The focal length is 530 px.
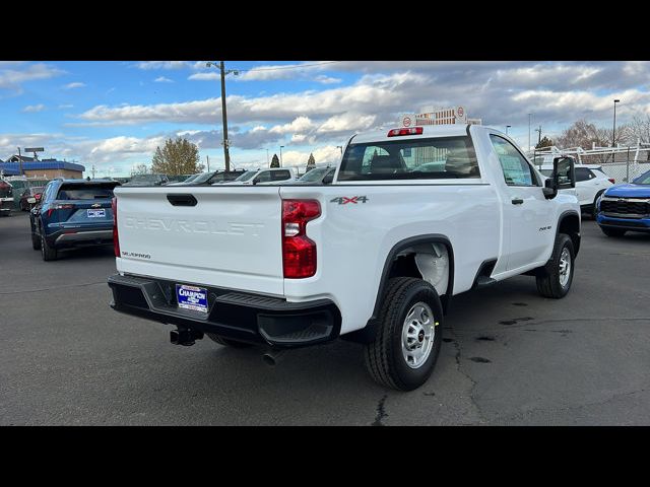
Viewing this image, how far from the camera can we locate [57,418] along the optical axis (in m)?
3.64

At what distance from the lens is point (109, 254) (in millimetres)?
11961

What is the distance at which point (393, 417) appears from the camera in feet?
11.7

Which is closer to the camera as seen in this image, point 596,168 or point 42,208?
point 42,208

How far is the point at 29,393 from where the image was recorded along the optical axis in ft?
13.4

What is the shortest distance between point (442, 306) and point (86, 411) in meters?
2.80

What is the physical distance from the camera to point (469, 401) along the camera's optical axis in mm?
3764

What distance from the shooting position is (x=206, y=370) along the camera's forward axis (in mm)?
4504

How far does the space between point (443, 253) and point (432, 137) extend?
58.5 inches

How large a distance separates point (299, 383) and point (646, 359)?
2948 millimetres

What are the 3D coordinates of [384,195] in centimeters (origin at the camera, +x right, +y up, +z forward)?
(40, 32, 357)

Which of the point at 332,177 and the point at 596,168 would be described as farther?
the point at 596,168

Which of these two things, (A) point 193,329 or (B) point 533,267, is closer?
(A) point 193,329

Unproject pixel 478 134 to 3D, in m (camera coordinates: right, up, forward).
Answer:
(1.50, 1.07, 5.20)

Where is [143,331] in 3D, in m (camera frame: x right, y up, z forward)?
(-1.94, -0.94, 5.69)

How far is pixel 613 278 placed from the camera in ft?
25.9

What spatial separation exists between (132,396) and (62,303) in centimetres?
375

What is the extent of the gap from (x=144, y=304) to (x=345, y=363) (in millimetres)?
1750

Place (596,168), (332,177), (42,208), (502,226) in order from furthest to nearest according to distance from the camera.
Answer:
(596,168) > (42,208) > (332,177) > (502,226)

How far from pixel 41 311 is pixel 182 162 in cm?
6480

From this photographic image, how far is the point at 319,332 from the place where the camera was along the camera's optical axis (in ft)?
10.5

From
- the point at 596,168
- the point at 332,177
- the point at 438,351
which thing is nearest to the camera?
the point at 438,351

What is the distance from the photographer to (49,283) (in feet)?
28.2
